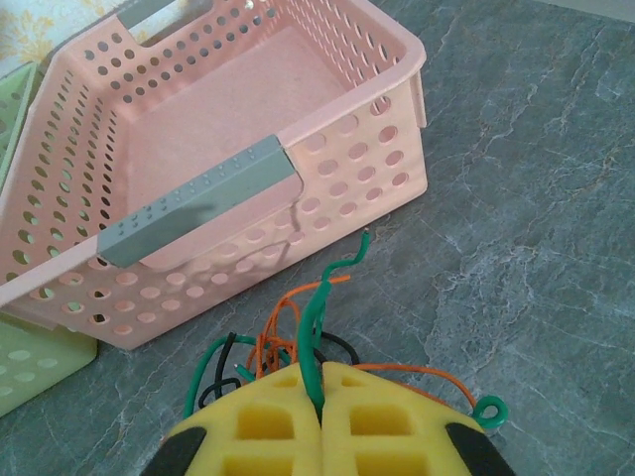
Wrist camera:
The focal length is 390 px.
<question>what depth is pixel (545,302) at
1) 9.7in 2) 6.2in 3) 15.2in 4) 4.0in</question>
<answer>2</answer>
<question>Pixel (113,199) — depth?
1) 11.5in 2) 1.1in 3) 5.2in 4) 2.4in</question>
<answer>1</answer>
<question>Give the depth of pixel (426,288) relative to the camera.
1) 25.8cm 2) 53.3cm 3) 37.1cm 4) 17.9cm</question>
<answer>4</answer>
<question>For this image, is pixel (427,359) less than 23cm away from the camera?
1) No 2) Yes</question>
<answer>2</answer>
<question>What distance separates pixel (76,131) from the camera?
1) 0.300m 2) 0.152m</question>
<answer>1</answer>
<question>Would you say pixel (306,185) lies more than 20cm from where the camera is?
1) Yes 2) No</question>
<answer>2</answer>
